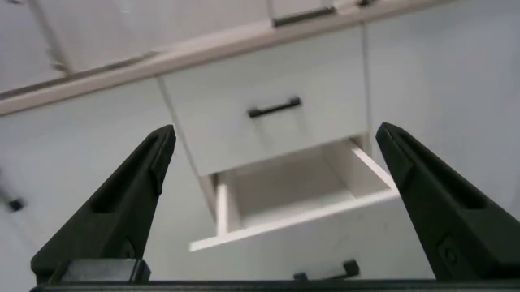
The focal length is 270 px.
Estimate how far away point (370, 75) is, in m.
0.519
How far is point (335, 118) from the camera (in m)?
0.547
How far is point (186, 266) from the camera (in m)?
0.650
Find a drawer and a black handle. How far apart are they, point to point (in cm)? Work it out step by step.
Drawer: at (309, 69), depth ≈ 50.0 cm
Black handle: at (255, 113), depth ≈ 50.4 cm
Offset in the image plane ≈ 13.1 cm
Depth offset = 50.4 − 50.0 = 0.4 cm
Straight-line distance = √(offset in the image plane² + depth offset²) = √(13.1² + 0.4²) = 13.1 cm
